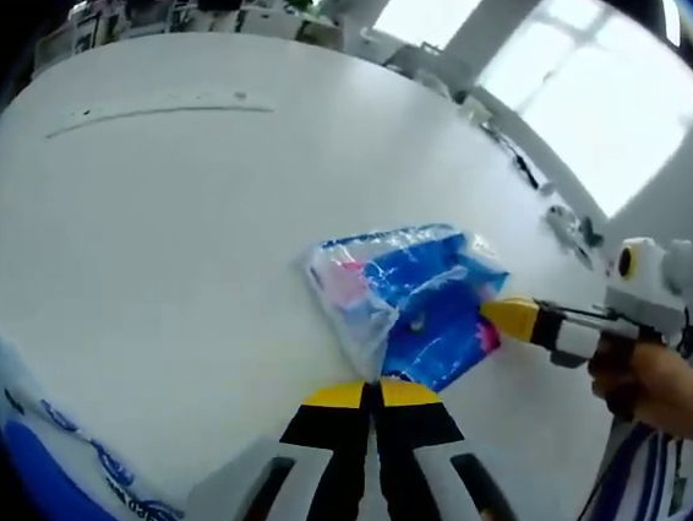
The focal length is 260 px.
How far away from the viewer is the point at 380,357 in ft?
0.383

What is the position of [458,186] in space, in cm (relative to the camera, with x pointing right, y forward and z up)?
(14.9, 31.7, 10.0)

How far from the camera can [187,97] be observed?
0.685ft

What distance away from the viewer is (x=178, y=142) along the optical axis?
0.166 metres

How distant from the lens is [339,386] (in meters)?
0.103

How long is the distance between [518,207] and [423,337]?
0.425m

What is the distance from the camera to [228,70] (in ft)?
0.931

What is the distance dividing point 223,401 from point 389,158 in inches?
10.82

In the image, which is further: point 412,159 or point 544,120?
point 544,120

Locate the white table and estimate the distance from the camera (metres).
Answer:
(168, 237), 0.123 metres

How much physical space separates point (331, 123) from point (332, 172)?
0.341ft

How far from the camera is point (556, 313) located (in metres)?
0.132

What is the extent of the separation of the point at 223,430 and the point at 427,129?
1.683ft

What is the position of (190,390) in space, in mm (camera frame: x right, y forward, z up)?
(-69, 88, -55)

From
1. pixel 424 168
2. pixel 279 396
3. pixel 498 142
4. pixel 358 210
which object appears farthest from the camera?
pixel 498 142

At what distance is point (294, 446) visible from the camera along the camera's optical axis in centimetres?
6.2

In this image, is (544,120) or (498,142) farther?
(544,120)

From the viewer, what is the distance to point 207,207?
0.145 metres

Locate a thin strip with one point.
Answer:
(154, 109)
